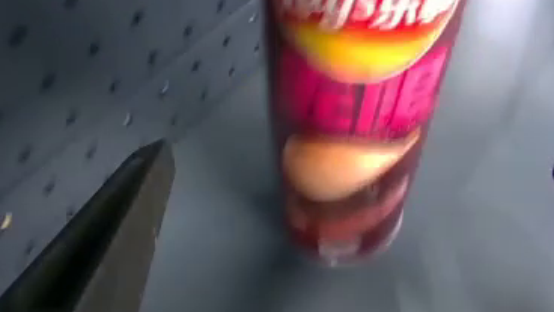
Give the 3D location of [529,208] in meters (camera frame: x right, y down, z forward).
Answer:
(0.135, 0.028, 0.246)

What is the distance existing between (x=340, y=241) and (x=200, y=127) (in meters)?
0.128

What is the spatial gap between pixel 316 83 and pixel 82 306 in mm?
93

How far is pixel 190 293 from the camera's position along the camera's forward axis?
0.794 ft

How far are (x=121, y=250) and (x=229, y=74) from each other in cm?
23.0

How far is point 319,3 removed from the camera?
12.6 cm

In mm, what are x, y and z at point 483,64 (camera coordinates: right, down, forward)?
(138, -61, 313)

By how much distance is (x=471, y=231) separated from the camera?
242 mm

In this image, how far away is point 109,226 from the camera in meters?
0.099

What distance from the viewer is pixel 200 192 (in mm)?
278

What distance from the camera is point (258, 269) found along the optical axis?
245mm

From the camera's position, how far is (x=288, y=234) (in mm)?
246

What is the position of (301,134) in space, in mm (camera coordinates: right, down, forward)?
(9, -7, 172)

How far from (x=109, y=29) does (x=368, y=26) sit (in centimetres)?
16.0

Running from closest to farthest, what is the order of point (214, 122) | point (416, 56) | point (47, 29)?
point (416, 56) → point (47, 29) → point (214, 122)

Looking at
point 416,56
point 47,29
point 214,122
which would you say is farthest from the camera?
point 214,122

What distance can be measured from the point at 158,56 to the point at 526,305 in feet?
0.744

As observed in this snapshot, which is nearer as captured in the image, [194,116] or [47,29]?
[47,29]

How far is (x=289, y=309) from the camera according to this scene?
0.756 feet

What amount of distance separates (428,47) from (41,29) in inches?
6.60

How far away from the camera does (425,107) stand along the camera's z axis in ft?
0.528

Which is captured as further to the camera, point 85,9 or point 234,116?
point 234,116

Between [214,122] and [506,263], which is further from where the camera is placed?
[214,122]
